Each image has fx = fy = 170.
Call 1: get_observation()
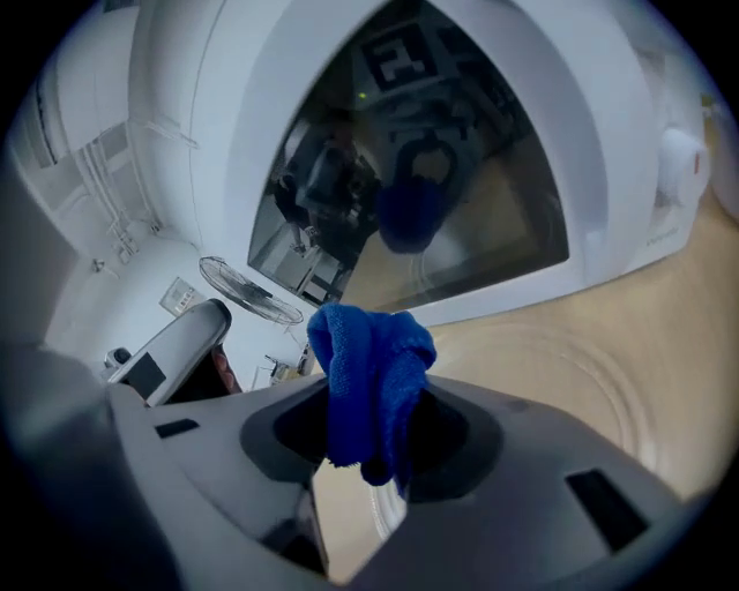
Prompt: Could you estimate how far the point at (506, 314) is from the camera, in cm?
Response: 14.2 centimetres

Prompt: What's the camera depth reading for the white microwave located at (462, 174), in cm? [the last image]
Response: 7.1 centimetres

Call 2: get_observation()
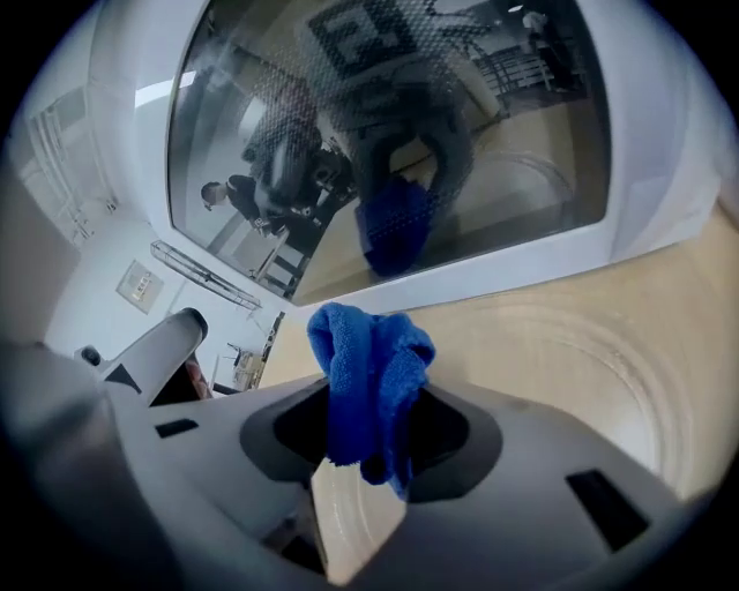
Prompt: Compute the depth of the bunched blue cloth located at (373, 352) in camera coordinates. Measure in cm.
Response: 9.0 centimetres

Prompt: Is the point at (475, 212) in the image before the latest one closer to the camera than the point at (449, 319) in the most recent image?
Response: Yep

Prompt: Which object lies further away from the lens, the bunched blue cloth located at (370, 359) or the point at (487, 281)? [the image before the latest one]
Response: The point at (487, 281)

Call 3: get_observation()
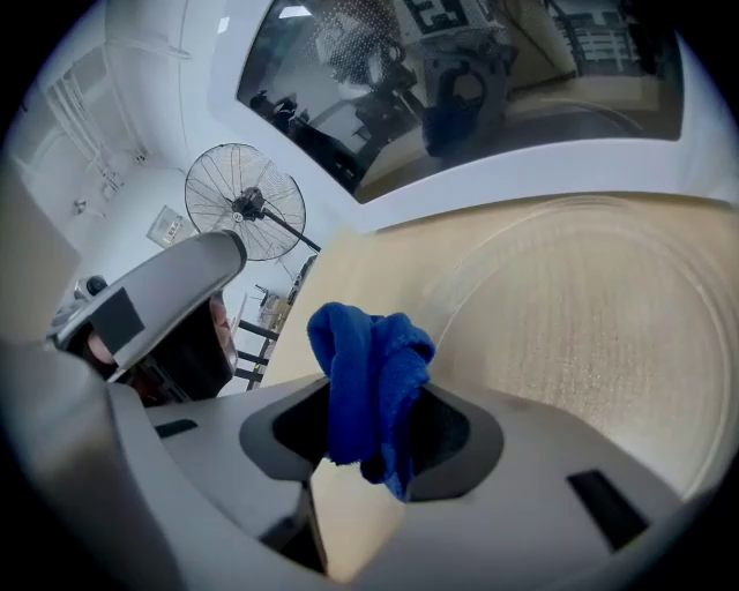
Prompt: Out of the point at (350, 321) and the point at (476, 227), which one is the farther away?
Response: The point at (476, 227)

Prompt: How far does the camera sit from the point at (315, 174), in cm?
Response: 15.7 centimetres

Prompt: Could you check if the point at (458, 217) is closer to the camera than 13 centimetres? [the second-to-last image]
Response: Yep

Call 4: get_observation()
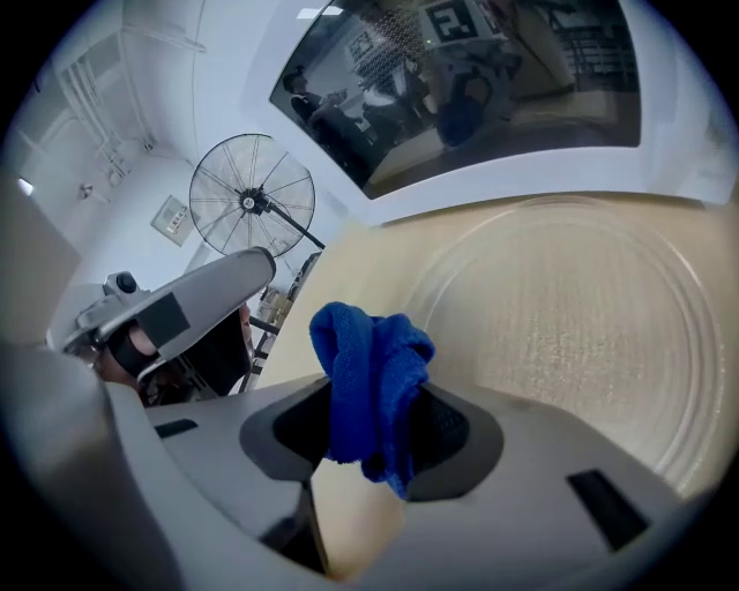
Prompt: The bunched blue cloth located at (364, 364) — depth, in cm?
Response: 8.0 centimetres

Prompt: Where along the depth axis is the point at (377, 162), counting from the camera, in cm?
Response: 15.7 centimetres

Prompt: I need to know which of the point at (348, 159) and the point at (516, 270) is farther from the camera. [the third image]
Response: The point at (348, 159)

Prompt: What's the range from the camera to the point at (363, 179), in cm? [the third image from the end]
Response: 6.8 centimetres

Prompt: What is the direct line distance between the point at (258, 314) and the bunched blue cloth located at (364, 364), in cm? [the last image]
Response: 257.7 centimetres

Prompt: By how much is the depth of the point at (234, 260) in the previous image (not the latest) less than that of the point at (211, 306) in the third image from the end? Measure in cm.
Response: 168.5 centimetres

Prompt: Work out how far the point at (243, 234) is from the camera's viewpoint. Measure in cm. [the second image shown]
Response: 11.1 centimetres

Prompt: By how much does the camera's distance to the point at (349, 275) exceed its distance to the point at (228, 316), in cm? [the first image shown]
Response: 6.7 centimetres

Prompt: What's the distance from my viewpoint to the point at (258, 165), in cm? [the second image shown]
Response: 6.6 centimetres

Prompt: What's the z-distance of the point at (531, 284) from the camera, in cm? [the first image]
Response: 10.4 centimetres

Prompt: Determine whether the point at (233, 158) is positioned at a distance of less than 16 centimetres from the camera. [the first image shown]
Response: Yep

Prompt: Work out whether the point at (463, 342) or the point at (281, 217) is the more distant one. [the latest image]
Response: The point at (281, 217)

